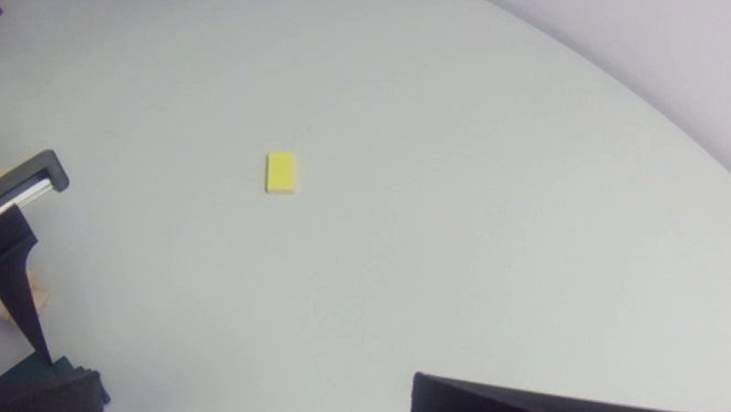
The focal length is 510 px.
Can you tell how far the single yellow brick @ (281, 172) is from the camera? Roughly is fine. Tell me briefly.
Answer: The single yellow brick @ (281, 172) is at a depth of 40 centimetres.
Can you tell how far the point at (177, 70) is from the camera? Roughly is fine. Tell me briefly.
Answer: The point at (177, 70) is at a depth of 49 centimetres.
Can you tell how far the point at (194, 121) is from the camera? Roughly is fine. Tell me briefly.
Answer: The point at (194, 121) is at a depth of 43 centimetres.
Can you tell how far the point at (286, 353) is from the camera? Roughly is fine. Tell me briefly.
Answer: The point at (286, 353) is at a depth of 30 centimetres.
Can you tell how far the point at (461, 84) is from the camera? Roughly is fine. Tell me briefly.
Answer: The point at (461, 84) is at a depth of 53 centimetres.
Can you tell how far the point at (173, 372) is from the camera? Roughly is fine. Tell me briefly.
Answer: The point at (173, 372) is at a depth of 28 centimetres.
